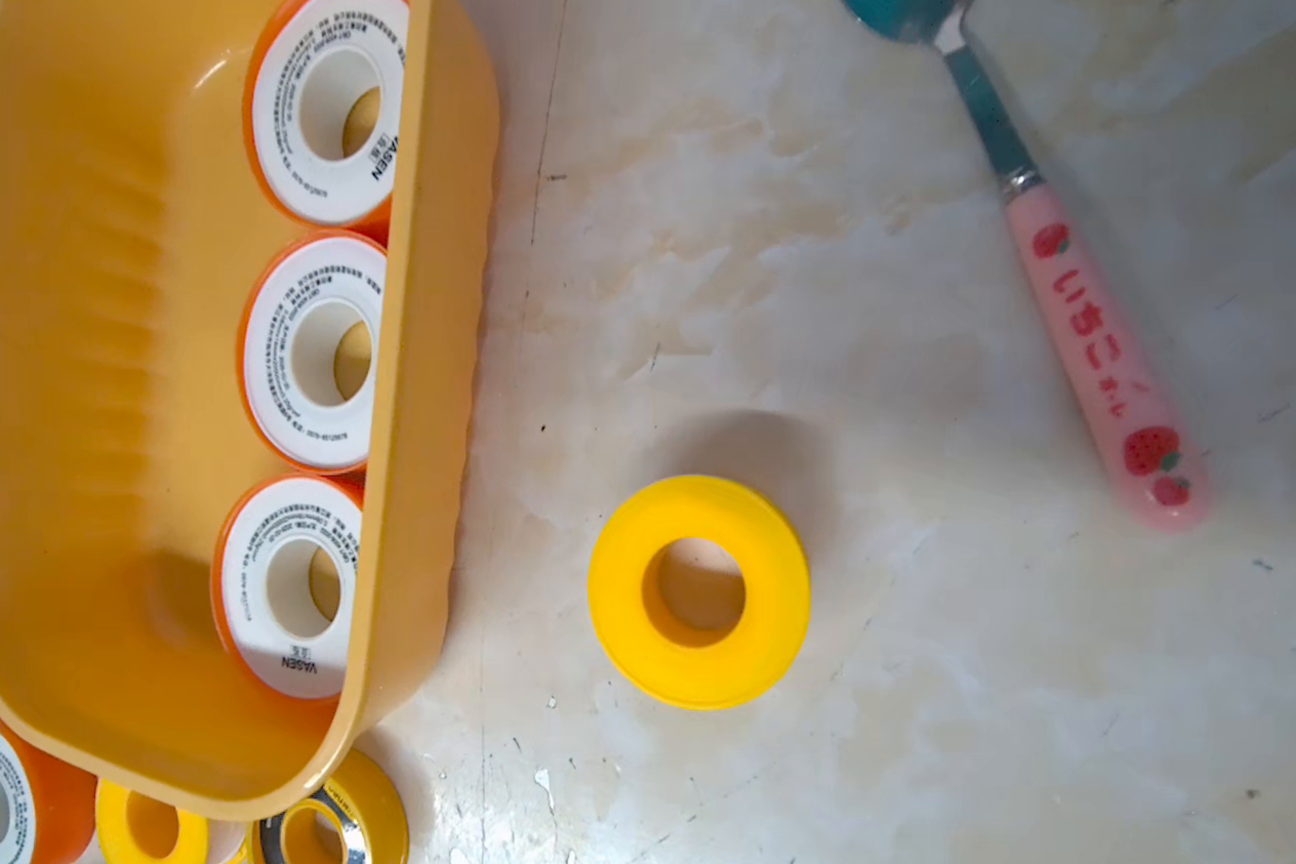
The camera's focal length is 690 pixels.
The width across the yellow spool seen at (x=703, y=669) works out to 5.7 centimetres.
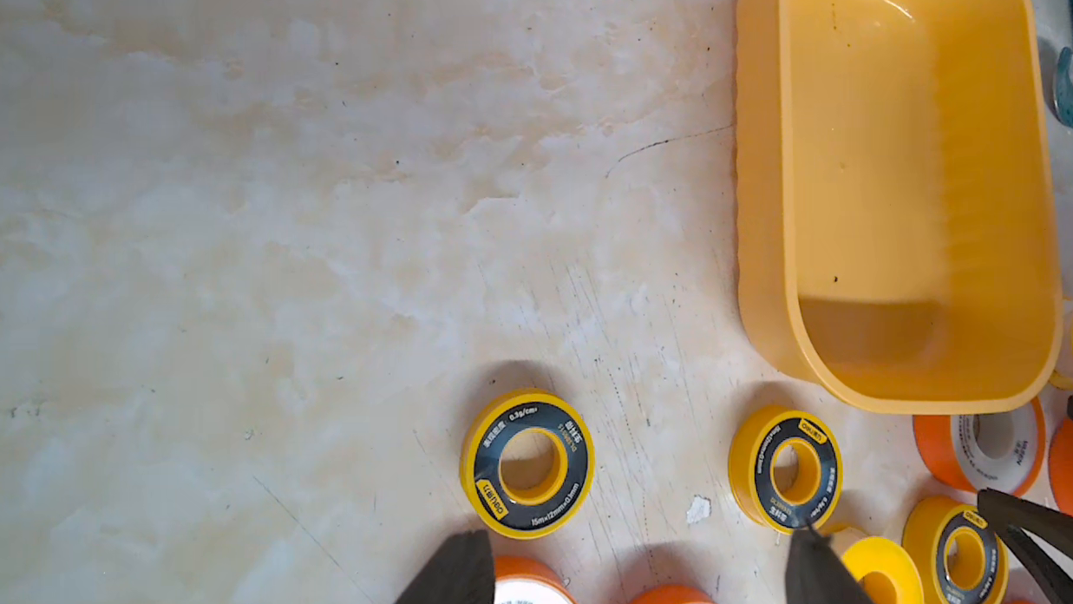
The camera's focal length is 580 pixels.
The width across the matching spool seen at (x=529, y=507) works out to 5.3 centimetres.
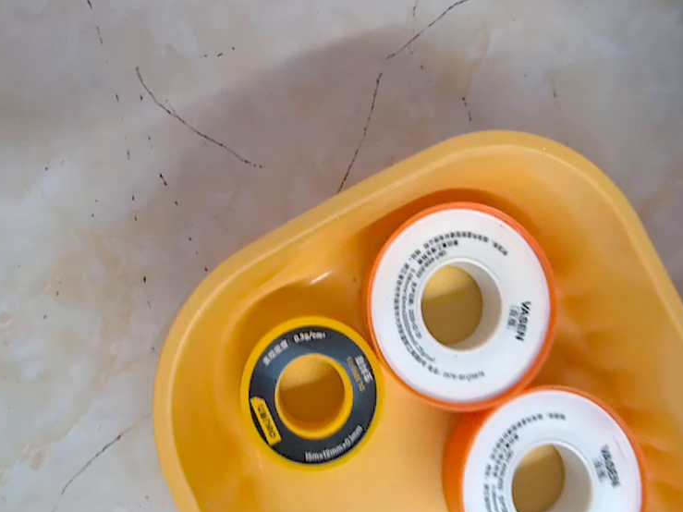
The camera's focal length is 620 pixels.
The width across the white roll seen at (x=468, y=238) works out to 6.9 centimetres.
